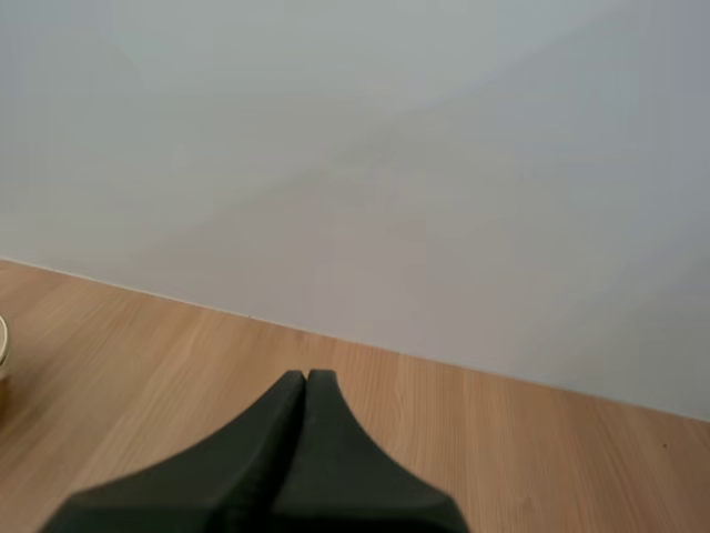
camera depth of the spot at pixel x=347, y=50 ... 0.37 m.
d_depth(the spot at pixel x=575, y=343, the spot at pixel x=140, y=413) ... 0.07 m.
3D distance between the spot at pixel x=140, y=413 and the spot at pixel x=685, y=462 ... 0.59 m.
the spot at pixel x=59, y=72 depth from viewpoint ... 0.42 m.
depth to the spot at pixel x=389, y=72 ... 0.37 m.
closer one (the spot at pixel x=467, y=504, the spot at pixel x=685, y=462) ... The spot at pixel x=467, y=504.
